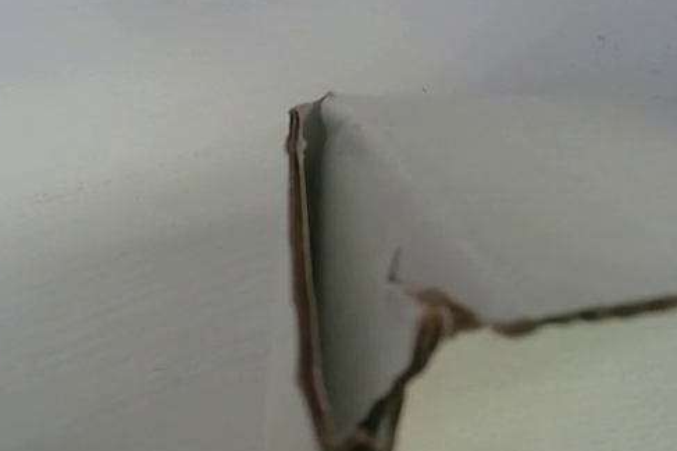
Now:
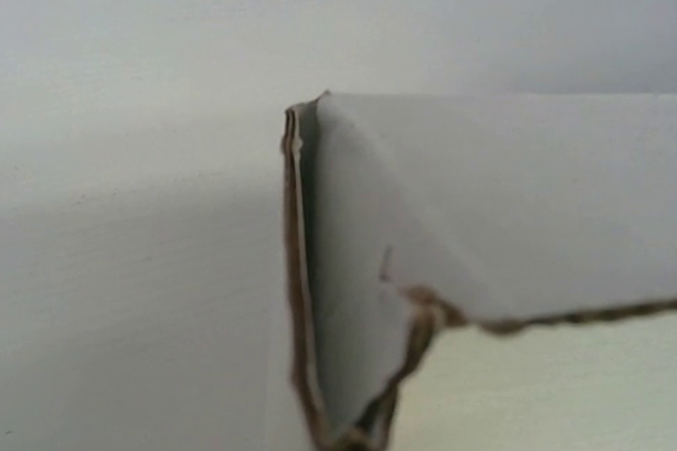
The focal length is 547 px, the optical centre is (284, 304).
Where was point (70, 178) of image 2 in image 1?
[30, 179]
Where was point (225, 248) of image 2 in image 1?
[217, 234]
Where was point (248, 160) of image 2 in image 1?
[235, 138]
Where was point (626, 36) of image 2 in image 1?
out of view
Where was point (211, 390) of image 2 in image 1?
[214, 401]
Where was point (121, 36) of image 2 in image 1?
[83, 31]
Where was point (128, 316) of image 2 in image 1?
[104, 324]
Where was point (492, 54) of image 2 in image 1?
[497, 4]
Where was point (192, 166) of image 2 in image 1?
[171, 151]
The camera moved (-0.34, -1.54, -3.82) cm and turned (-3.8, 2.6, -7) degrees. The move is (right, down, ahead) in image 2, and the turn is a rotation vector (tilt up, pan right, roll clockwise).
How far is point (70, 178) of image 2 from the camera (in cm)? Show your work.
Match in image 1: (30, 179)
Lens distortion: small
Corrected for the turn = (30, 179) rotated by (3.8, -2.6, 7) degrees = (14, 104)
Shift in y = 104 − 178 = -74 px
Pixels from centre = 104 − 304 = -200 px
Depth = (focal length × move down − pixels from centre × move ahead) / shift = (547 × (-1.54) − (-200) × (-3.82)) / (-74) = (-842.38 − 764) / (-74) = -1606.38 / (-74) = 21.7 cm
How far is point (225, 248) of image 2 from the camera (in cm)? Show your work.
Match in image 1: (217, 234)
Lens distortion: small
Corrected for the turn = (217, 234) rotated by (3.8, -2.6, 7) degrees = (202, 187)
Shift in y = 187 − 248 = -61 px
Pixels from centre = 187 − 304 = -117 px
Depth = (focal length × move down − pixels from centre × move ahead) / shift = (547 × (-1.54) − (-117) × (-3.82)) / (-61) = (-842.38 − 446.94) / (-61) = -1289.32 / (-61) = 21.1 cm
